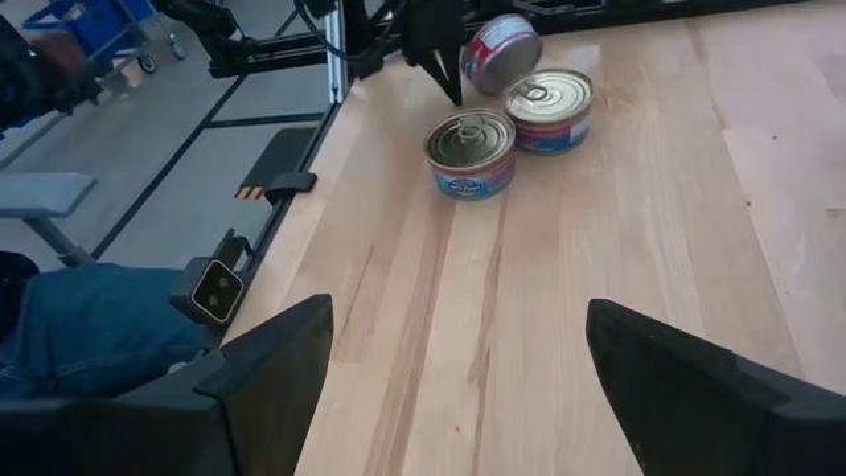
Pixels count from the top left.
Measured along the approach axis, the fingertips are short of the red-sided tin at (500, 54) by 35.9 centimeters.
Relative to my fingers, the red-sided tin at (500, 54) is on my right.
Aligning the fingers with the red-sided tin at (500, 54), as seen in the wrist camera, takes a vertical move of 7.9 centimeters up.
